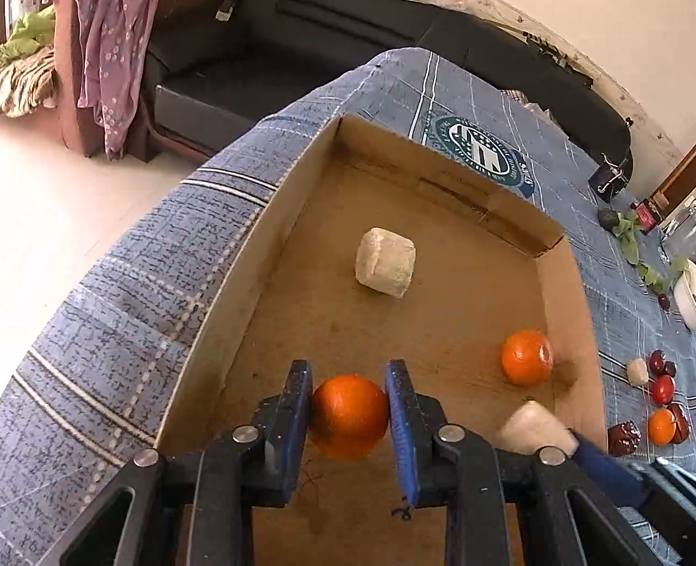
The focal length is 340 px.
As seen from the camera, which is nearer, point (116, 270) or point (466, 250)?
point (116, 270)

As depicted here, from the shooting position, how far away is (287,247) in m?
0.175

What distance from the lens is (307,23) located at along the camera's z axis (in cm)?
102.6

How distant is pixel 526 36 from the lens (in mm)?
949

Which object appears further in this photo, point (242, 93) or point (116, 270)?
point (242, 93)

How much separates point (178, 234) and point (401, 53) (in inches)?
18.99

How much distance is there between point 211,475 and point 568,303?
0.242 meters

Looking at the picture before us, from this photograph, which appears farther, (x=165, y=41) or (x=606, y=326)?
(x=165, y=41)

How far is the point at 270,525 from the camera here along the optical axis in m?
0.102

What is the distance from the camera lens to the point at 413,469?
0.228 feet

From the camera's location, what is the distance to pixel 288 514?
0.107 m

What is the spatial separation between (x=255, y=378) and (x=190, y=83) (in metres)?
1.128

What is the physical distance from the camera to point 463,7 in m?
0.900

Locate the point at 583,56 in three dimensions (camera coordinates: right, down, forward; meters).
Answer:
(1.028, -0.988, 0.926)

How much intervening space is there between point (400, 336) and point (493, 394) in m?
0.065

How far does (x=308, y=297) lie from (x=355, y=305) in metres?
0.024

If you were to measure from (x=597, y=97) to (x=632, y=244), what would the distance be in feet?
3.598

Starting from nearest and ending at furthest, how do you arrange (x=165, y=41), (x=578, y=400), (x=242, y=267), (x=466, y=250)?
(x=242, y=267), (x=578, y=400), (x=466, y=250), (x=165, y=41)

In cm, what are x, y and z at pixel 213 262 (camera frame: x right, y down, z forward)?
(-6.5, -1.0, 15.2)

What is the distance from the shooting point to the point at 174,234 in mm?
156

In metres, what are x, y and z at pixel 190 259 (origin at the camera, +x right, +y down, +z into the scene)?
(-0.076, -0.012, 0.149)

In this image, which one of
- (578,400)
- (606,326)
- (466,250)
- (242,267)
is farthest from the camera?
(606,326)

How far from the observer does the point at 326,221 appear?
195mm
